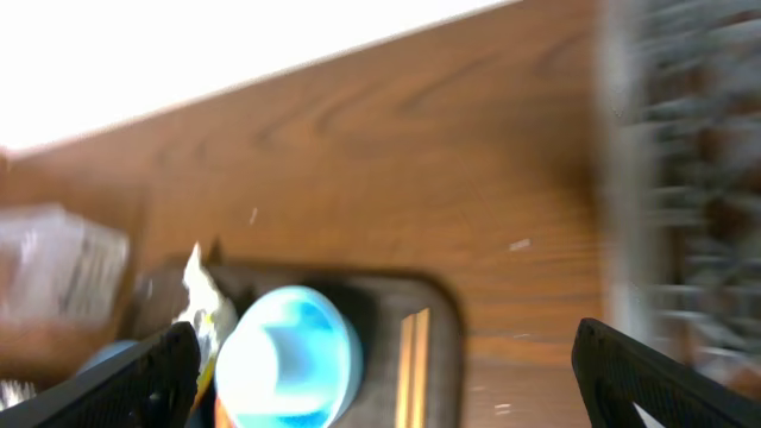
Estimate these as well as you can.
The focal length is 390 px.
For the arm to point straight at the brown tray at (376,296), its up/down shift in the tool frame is 0.137 m down.
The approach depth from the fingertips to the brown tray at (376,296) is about 0.206 m.
